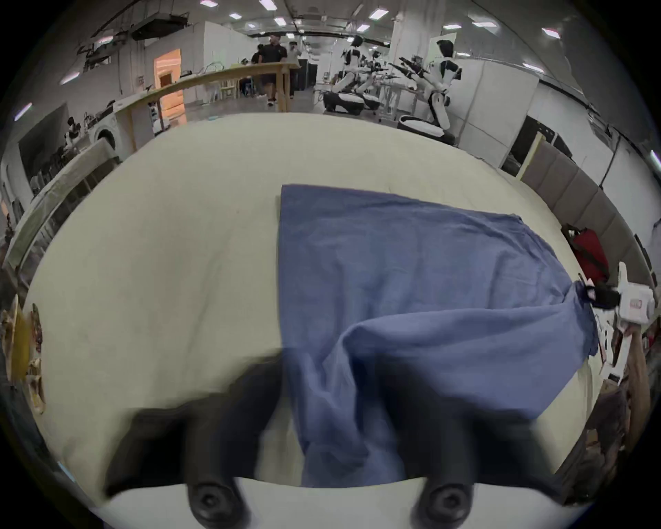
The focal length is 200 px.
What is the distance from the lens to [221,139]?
40.7 cm

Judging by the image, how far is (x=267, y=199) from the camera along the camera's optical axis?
0.787 ft

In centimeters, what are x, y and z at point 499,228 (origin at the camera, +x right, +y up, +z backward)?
(31.3, 6.7, -27.1)

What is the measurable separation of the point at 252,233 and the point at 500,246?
1.193 feet

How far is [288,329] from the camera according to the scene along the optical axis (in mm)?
141

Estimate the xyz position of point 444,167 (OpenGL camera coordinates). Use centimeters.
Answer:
(31.3, 26.7, -43.7)

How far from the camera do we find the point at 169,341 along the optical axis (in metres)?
0.118

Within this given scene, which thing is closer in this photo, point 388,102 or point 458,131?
point 458,131

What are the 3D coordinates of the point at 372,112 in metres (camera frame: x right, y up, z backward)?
(0.850, 3.089, -3.141)

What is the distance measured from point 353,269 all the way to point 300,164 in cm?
23.6

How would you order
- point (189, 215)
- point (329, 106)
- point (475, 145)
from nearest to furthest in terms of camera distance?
point (189, 215)
point (475, 145)
point (329, 106)

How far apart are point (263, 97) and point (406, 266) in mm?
6121

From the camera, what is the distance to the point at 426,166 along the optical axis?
1.330 ft

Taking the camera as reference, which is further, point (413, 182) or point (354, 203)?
point (413, 182)

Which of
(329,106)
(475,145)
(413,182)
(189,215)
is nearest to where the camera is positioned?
(189,215)

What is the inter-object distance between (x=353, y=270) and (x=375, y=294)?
3.0 cm

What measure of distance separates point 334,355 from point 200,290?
0.128 m

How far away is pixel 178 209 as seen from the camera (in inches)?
8.53

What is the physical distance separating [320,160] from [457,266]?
0.964 feet

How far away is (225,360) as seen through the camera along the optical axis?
120 millimetres

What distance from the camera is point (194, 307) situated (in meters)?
0.141

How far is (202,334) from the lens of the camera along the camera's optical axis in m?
0.129
